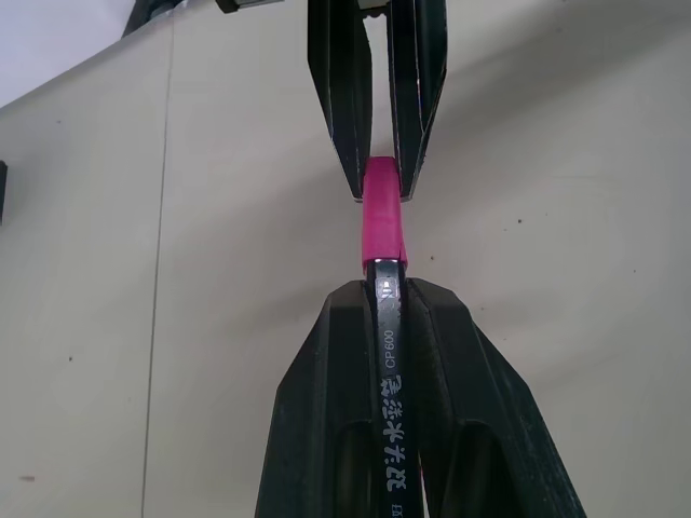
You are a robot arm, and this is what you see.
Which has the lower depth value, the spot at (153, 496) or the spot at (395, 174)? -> spot at (395, 174)
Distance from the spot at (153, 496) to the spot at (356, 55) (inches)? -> 9.6
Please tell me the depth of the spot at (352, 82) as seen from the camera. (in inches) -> 4.6
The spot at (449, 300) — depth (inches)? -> 3.2
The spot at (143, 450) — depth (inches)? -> 9.7
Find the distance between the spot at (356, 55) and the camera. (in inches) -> 4.6
